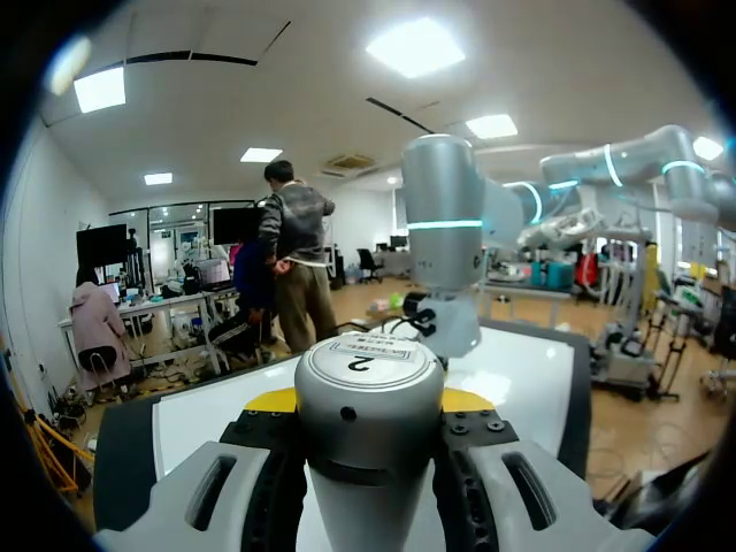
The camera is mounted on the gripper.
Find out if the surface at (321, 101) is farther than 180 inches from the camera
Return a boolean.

False

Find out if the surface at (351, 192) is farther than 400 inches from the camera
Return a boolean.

False

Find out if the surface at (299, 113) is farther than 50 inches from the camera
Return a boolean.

True

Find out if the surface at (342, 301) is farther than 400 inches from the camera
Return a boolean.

False

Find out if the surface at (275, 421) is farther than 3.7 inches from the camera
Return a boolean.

False

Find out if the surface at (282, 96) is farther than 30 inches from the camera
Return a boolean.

True

